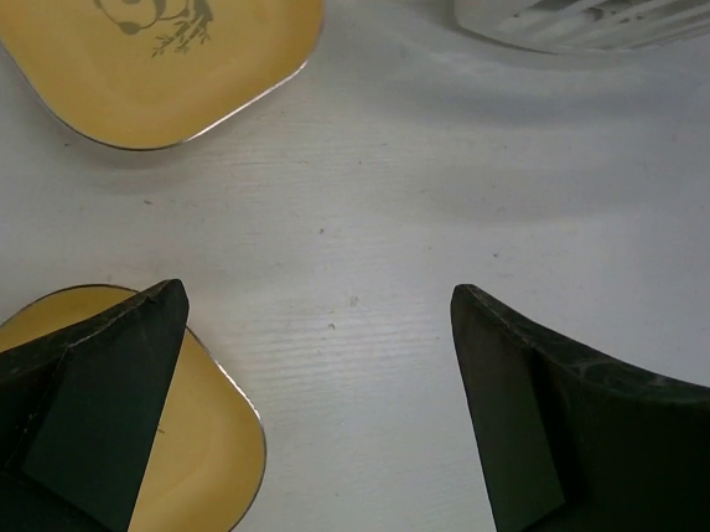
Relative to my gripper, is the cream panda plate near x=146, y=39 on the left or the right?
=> left
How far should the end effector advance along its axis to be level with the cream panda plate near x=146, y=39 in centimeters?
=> 15.5
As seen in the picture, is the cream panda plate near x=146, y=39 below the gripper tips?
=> no
